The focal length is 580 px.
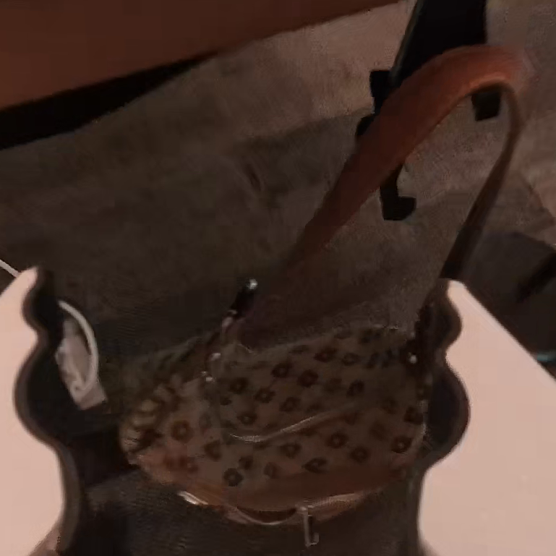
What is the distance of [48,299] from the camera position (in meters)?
0.123

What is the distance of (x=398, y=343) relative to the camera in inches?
21.13

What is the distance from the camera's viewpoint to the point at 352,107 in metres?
1.216

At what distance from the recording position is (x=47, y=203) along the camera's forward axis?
1029 mm

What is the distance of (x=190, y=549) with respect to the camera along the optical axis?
786 millimetres

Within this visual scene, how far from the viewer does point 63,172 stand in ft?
3.498
